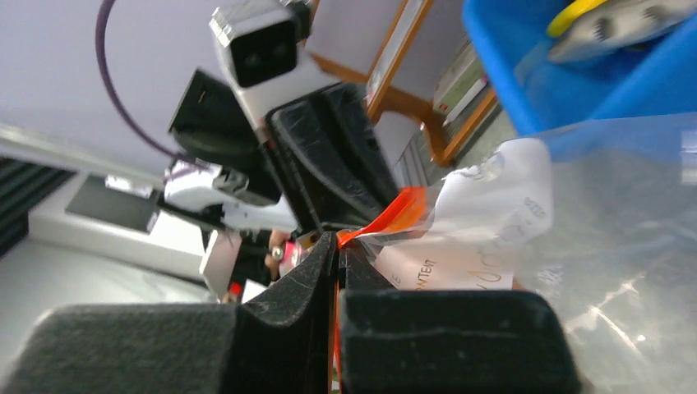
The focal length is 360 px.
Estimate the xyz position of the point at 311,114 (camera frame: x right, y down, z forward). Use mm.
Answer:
(-25, -48, 210)

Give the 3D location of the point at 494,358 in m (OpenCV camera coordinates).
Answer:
(0.012, 0.014, 0.031)

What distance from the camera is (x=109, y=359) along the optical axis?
3.2 centimetres

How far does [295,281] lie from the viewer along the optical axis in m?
0.095

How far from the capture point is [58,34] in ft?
2.147

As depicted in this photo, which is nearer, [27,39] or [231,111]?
[231,111]

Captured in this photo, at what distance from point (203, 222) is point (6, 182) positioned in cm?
322.8

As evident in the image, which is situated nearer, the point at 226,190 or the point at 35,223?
the point at 226,190

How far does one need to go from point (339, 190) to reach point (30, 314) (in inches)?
137.42

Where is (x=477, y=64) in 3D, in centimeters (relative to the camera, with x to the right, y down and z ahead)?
(17.8, -19.1, 51.6)

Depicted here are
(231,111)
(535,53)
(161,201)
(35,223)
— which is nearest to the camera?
(231,111)

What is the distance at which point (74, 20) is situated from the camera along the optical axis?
63.8 centimetres

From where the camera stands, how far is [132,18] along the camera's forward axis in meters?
0.637

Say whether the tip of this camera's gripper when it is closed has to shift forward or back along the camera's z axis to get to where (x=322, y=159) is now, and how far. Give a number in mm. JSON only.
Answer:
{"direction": "forward", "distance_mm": 57}

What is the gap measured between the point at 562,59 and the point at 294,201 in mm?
300

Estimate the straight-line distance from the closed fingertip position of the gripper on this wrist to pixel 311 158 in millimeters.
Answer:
71

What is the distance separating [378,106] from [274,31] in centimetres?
41.7

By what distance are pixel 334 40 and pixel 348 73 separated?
70 millimetres

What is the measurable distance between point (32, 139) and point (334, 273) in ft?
3.174

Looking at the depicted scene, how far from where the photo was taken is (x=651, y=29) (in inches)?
11.07

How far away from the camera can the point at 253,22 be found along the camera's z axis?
18.5 centimetres

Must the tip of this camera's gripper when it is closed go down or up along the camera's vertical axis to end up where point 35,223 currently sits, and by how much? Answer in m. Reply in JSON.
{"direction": "down", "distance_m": 0.226}

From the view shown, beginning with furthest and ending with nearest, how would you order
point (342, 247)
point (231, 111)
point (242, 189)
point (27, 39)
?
point (27, 39) → point (242, 189) → point (231, 111) → point (342, 247)

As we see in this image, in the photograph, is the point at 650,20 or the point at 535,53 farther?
the point at 535,53

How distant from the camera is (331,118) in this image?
0.706 ft

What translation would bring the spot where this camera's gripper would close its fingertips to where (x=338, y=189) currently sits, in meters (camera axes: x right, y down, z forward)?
(-0.004, -0.022, 0.052)

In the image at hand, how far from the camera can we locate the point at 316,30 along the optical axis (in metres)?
0.634
